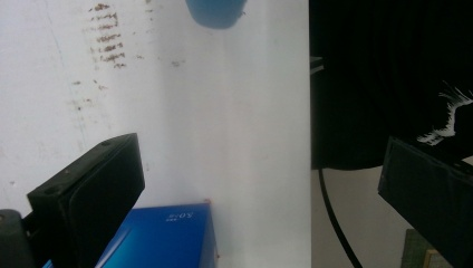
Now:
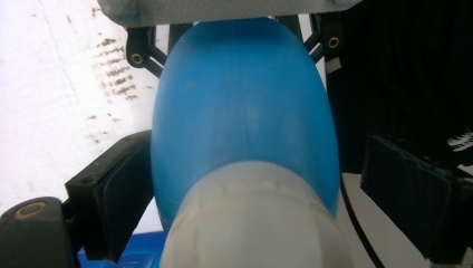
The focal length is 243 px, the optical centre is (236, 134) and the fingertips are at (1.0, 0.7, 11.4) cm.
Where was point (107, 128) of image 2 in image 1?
[91, 96]
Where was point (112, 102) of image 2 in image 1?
[99, 68]
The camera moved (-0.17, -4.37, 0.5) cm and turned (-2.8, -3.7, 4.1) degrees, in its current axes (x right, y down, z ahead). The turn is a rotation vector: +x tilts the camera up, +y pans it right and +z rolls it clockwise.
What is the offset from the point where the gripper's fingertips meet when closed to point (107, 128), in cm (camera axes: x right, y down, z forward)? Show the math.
In image 1: (91, 96)
Lens distortion: small
Without the rotation = (91, 96) rotated by (2.8, 3.7, -4.1) degrees = (108, 95)
Shift in y = 95 - 128 = -33 px
Pixels from centre = 95 - 134 = -39 px
Depth = (focal length * move down - pixels from centre * move ahead) / shift = (243 * (-4.37) - (-39) * 0.5) / (-33) = (-1061.91 - (-19.5)) / (-33) = -1042.41 / (-33) = 31.6 cm
Right of the camera ~ -17.0 cm
Down from the camera ~ -0.7 cm
From the fingertips = (right, down, depth) - fingertips = (-17.0, -0.7, 31.6) - (1.0, 0.7, 11.4) = (-18.0, -1.4, 20.2) cm
Between the fingers? no
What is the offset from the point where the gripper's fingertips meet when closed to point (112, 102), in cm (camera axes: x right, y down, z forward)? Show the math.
In image 1: (99, 68)
Lens distortion: small
Without the rotation = (99, 68) rotated by (2.8, 3.7, -4.1) degrees = (113, 67)
Shift in y = 67 - 102 = -35 px
Pixels from centre = 67 - 134 = -67 px
Depth = (focal length * move down - pixels from centre * move ahead) / shift = (243 * (-4.37) - (-67) * 0.5) / (-35) = (-1061.91 - (-33.5)) / (-35) = -1028.41 / (-35) = 29.4 cm
Right of the camera ~ -15.2 cm
Down from the camera ~ -3.9 cm
From the fingertips = (right, down, depth) - fingertips = (-15.2, -3.9, 29.4) - (1.0, 0.7, 11.4) = (-16.2, -4.6, 18.0) cm
Between the fingers? no
